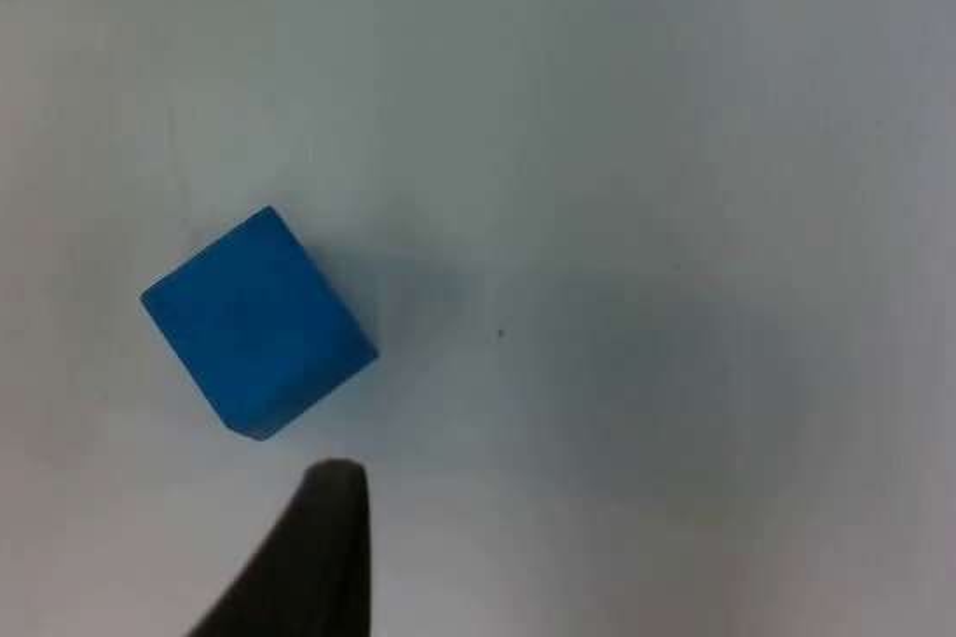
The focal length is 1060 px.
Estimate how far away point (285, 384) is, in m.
0.307
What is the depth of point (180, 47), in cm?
39.3
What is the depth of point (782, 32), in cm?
37.7
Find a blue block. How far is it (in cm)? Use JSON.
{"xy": [266, 339], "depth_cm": 31.0}
